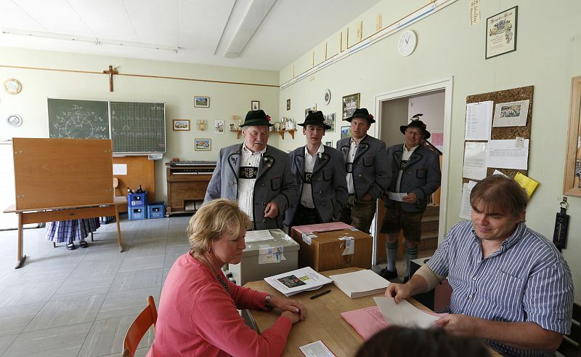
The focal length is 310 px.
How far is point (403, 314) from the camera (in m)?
1.238
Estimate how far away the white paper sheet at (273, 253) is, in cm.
164.8
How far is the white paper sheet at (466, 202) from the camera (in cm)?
260.4
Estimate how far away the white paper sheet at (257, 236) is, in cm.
182.1
